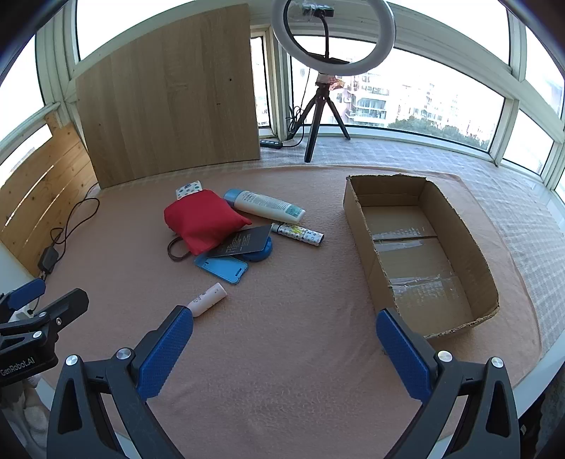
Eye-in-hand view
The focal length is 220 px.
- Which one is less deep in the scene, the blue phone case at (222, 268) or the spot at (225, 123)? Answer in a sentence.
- Comparing how far the blue phone case at (222, 268) and the spot at (225, 123) are from the camera, the nearer is the blue phone case at (222, 268).
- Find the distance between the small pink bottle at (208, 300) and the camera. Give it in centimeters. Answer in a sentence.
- The camera sees the small pink bottle at (208, 300) at a depth of 25.4 centimeters.
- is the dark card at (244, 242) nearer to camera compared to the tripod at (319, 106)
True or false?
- true
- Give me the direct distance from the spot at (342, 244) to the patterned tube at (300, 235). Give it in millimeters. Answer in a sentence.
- The spot at (342, 244) and the patterned tube at (300, 235) sit about 65 millimeters from each other.
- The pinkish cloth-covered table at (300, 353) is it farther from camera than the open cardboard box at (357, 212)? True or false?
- false
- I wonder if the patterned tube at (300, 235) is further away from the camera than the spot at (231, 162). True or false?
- false
